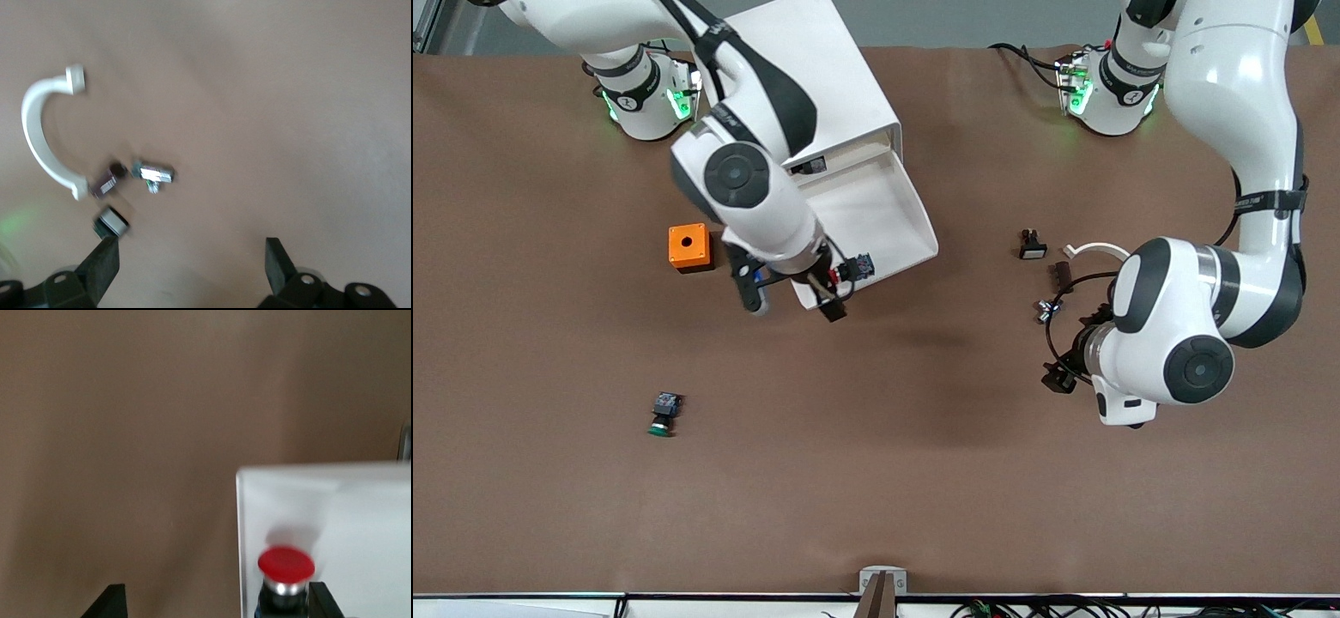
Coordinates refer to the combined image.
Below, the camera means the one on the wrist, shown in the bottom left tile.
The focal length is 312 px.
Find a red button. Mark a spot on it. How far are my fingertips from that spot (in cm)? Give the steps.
Where the fingertips would meet: at (217, 588), depth: about 16.4 cm
Red button: at (285, 564), depth: about 22.1 cm
Ahead = object depth - fingertip depth = 22.1 - 16.4 = 5.7 cm
Right of the fingertips: about 4.5 cm
Down from the fingertips: about 0.4 cm
Straight-line distance = sqrt(ahead^2 + right^2 + down^2) = sqrt(5.7^2 + 4.5^2 + 0.4^2) = 7.3 cm
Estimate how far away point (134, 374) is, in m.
0.337
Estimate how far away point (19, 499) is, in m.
0.380
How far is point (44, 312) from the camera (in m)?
0.319
